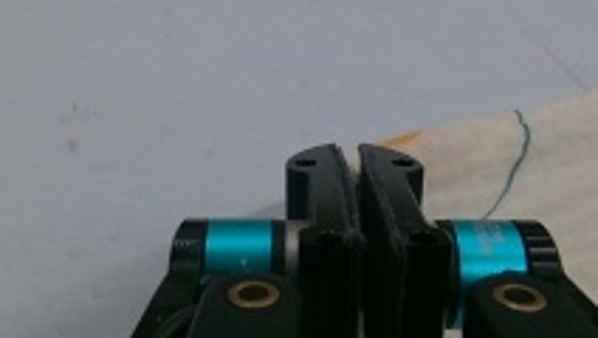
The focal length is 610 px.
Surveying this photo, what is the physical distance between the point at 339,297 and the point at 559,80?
0.474 feet

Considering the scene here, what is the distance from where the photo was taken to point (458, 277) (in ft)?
0.265

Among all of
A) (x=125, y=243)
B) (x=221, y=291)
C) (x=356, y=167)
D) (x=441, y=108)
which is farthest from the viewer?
(x=441, y=108)

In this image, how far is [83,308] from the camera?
12.5 cm

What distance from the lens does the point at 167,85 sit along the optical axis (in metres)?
0.164

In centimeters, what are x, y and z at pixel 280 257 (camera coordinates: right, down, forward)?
(-0.3, 1.2, 8.3)

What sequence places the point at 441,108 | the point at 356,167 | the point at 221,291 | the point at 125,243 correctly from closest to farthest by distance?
the point at 221,291 < the point at 125,243 < the point at 356,167 < the point at 441,108

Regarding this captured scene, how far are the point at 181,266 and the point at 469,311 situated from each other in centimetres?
3.8

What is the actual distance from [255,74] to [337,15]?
39 mm

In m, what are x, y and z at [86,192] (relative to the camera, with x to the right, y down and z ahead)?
(-0.049, 0.006, 0.141)

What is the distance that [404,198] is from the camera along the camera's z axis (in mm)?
90

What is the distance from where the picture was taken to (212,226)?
0.287ft

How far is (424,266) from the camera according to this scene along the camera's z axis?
0.078 metres

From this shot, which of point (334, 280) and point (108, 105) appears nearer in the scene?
point (334, 280)

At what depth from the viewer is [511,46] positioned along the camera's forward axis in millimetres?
201

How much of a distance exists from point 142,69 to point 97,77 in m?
0.012

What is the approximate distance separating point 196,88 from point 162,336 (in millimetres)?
104

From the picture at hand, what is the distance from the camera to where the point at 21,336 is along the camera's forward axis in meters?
0.120

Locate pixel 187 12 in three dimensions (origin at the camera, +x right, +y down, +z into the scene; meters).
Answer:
(-0.034, -0.047, 0.183)

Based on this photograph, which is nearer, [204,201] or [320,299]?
[320,299]

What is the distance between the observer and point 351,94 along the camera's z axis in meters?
0.175

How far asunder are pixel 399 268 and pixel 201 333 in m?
0.028

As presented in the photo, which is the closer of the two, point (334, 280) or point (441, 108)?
point (334, 280)
